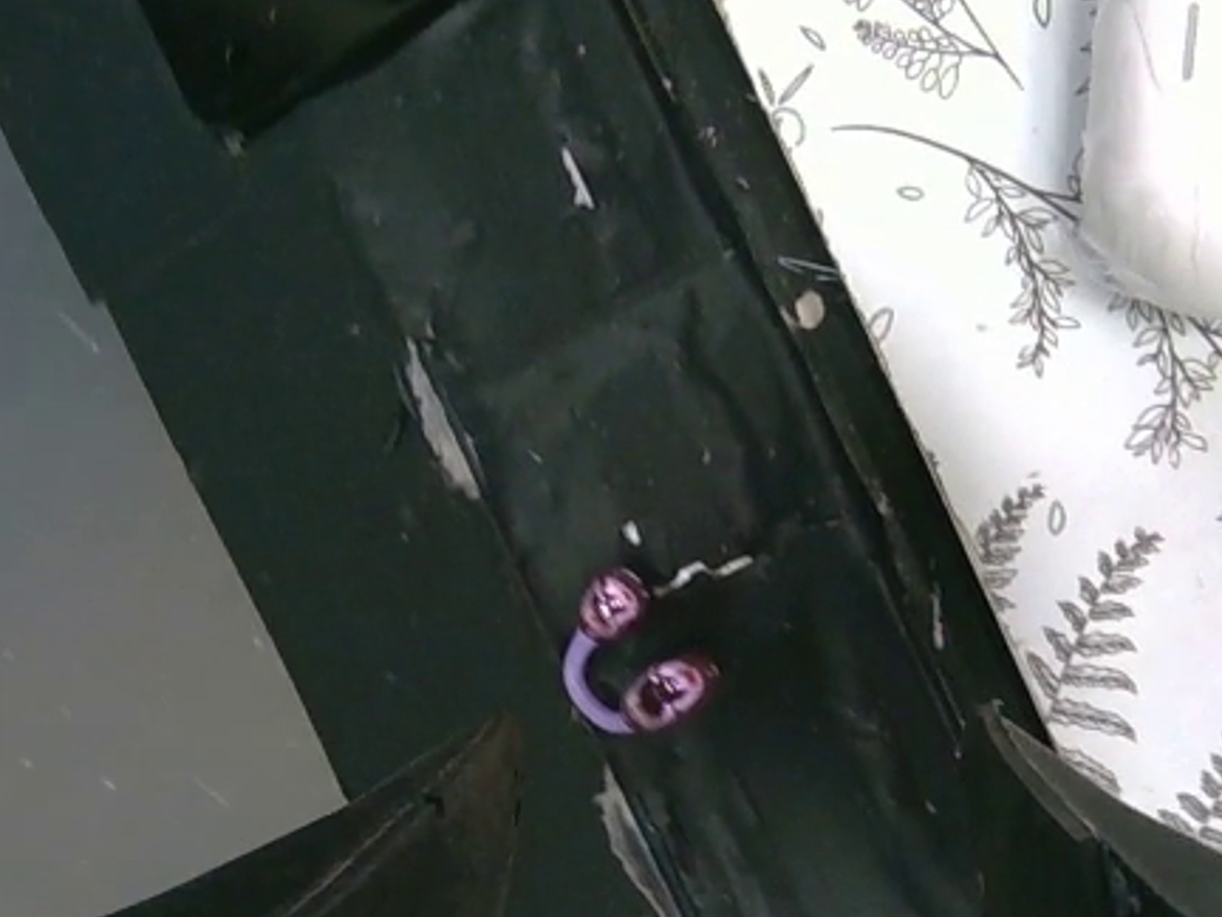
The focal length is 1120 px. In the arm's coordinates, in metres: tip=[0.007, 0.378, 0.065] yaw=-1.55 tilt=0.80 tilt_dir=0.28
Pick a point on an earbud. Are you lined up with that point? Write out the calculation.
Earbud: pixel (677, 686)
Where the gripper would land if it went straight down: (820, 676)
Error right in the image ≈ -0.024 m
Error up in the image ≈ -0.002 m
Image right, in the arm's axes = (cos(yaw), sin(yaw)) = (cos(-1.55), sin(-1.55)) = (0.021, -1.000)
Image up, in the arm's axes = (-sin(yaw), cos(yaw)) = (1.000, 0.021)
Move = error right × image right + error up × image up = -0.024 × (0.021, -1.000) + (-0.002) × (1.000, 0.021) = (-0.003, 0.024) m
New position = tip + move = (0.007, 0.378) + (-0.003, 0.024) = (0.004, 0.402) m
Distance to move = √((-0.003)² + 0.024²) = 0.024 m
Lined up (within 0.02 m)? 0.024 ≥ 0.02, so no
